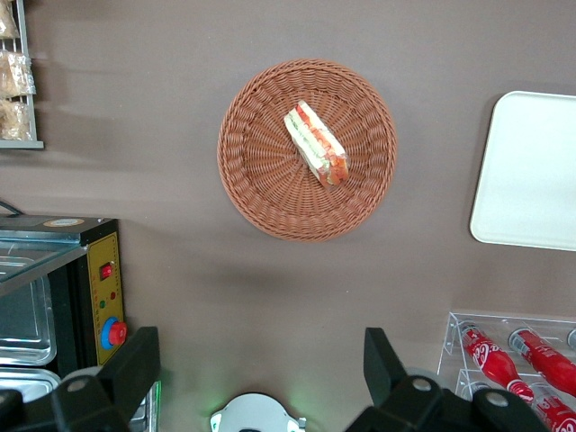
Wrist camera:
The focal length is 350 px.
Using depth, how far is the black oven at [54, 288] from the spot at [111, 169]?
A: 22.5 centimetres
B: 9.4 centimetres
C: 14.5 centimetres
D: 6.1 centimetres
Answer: A: 22.5 centimetres
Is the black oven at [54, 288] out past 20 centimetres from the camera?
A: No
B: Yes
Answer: B: Yes
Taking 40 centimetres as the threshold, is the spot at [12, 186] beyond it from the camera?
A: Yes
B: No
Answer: A: Yes
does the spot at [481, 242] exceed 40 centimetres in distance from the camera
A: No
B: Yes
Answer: B: Yes
